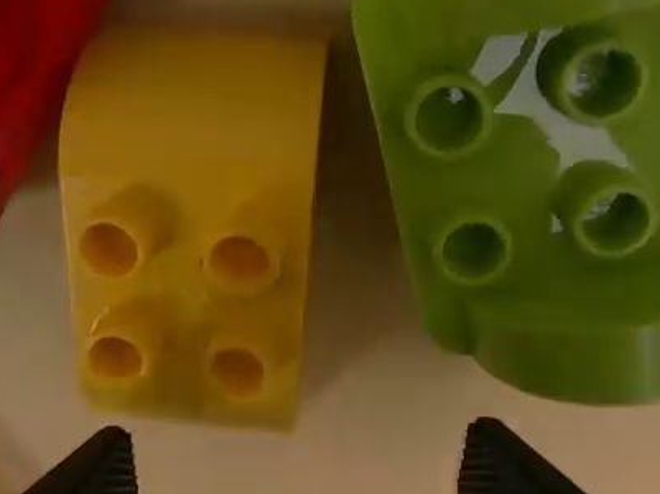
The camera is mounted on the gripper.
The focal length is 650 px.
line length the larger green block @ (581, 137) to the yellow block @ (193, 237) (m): 0.048
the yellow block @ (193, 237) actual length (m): 0.055
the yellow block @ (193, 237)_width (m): 0.032
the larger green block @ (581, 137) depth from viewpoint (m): 0.074
